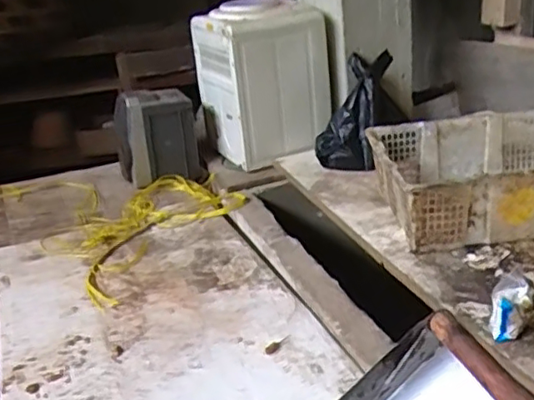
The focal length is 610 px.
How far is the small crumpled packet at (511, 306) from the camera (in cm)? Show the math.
Opposite edges: (515, 270), (509, 340)
True size ~ 11.7 cm
Apparent size = sqrt((515 - 509)**2 + (340 - 270)**2) = 70 px
Distance = focal length * true size / apparent size = 610 * 11.7 / 70 = 102.0 cm
